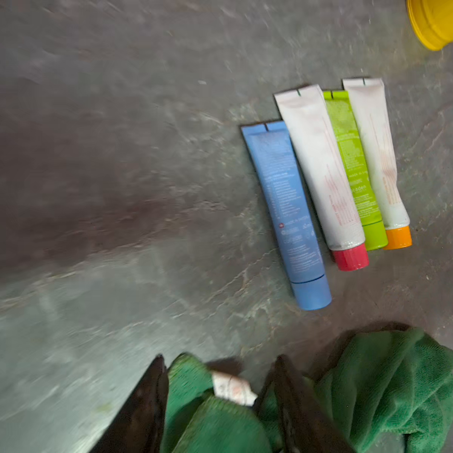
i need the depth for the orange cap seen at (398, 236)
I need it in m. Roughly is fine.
0.25 m or so.

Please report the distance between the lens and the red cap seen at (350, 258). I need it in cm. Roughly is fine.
Close to 23 cm.

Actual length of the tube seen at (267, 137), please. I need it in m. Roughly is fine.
Approximately 0.15 m.

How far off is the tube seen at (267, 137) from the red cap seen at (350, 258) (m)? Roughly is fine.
Best guess: 0.12 m.

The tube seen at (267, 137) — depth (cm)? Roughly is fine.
Depth: 21 cm.

